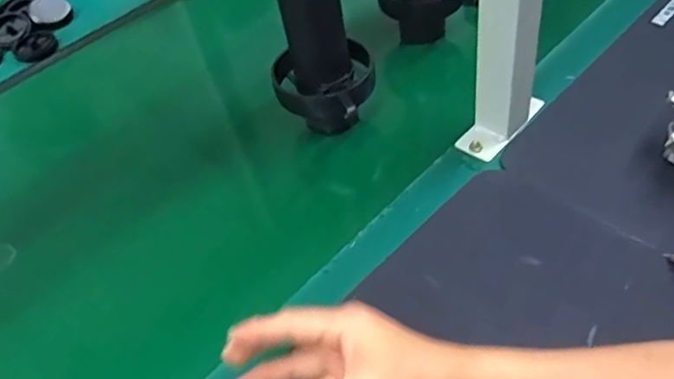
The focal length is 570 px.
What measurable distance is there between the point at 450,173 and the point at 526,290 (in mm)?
132

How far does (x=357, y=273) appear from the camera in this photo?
0.453 metres

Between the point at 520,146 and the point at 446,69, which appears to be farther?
the point at 446,69

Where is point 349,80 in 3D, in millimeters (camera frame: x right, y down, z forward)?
(13, -104, 549)

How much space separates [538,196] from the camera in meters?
0.478

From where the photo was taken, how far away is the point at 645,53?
1.923ft

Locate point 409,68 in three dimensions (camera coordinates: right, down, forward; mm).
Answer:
(93, -153, 720)

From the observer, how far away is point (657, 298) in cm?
39.9

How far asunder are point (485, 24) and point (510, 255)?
18.6cm

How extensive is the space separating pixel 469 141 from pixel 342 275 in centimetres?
18.4

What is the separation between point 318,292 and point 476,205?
150 millimetres

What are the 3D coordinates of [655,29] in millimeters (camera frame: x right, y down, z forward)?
(344, -172, 593)

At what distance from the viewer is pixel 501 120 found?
51.8 cm

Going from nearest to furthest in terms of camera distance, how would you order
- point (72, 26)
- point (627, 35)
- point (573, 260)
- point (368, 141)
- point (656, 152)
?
point (573, 260) → point (656, 152) → point (627, 35) → point (368, 141) → point (72, 26)

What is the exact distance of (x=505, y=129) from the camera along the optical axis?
1.718 ft

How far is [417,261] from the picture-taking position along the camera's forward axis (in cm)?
44.7

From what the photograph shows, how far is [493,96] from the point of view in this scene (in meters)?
0.504

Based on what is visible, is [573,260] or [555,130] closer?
[573,260]

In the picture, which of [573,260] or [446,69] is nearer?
[573,260]

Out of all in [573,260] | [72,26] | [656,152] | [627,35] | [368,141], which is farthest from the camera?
[72,26]

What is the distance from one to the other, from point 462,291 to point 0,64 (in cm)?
63.5

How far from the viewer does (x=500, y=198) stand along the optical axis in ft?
1.568

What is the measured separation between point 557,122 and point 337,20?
22.2cm
